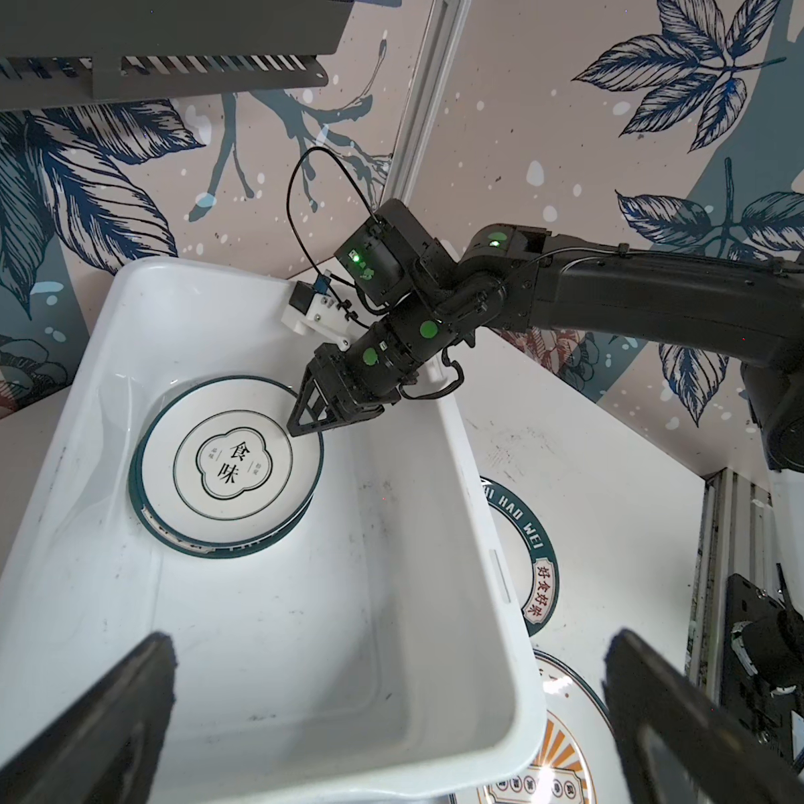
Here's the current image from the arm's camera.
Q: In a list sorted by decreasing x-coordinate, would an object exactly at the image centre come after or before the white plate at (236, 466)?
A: Before.
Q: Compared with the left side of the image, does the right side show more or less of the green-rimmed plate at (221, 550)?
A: Less.
